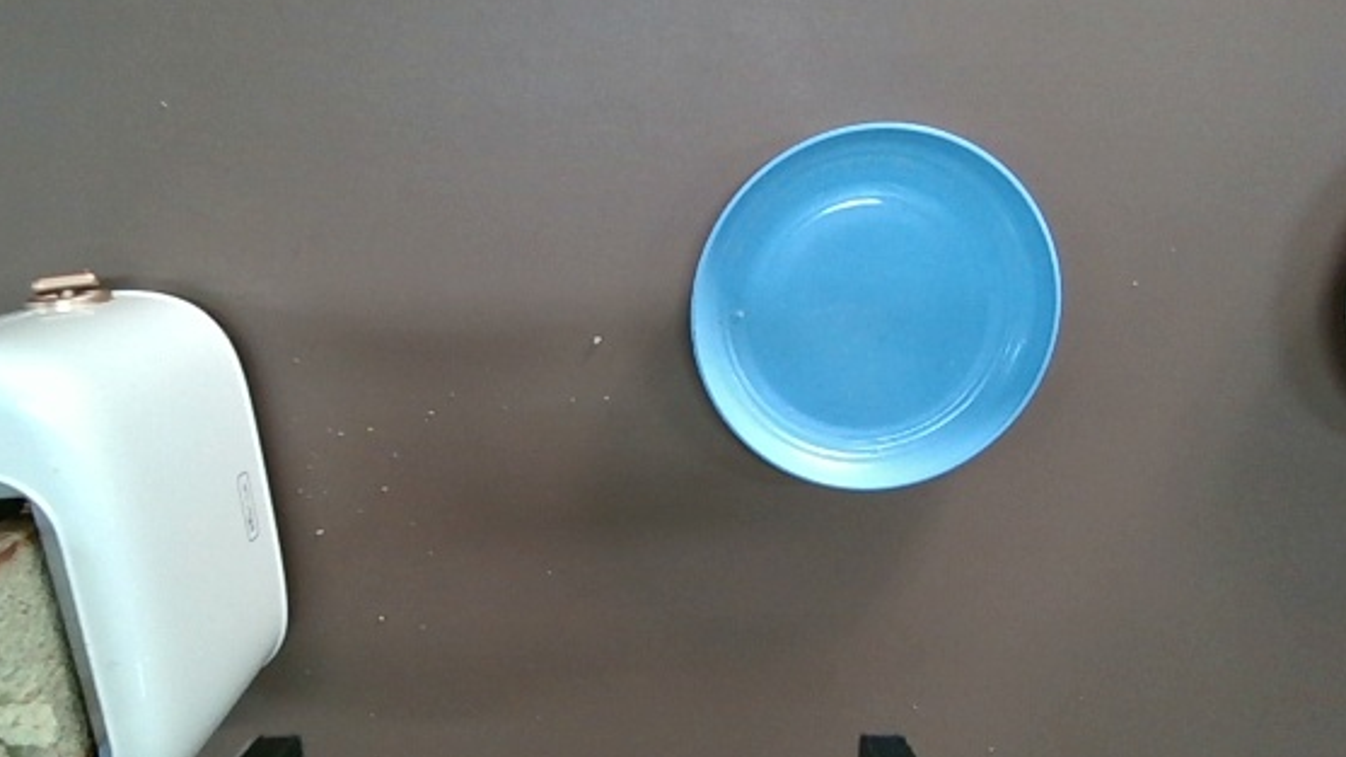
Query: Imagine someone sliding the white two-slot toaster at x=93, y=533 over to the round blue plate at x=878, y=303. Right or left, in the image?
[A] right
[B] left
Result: [A]
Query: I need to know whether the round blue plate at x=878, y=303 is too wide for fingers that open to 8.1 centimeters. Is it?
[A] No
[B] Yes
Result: [B]
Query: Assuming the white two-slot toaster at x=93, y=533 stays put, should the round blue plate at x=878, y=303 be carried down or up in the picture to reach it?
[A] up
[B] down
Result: [B]
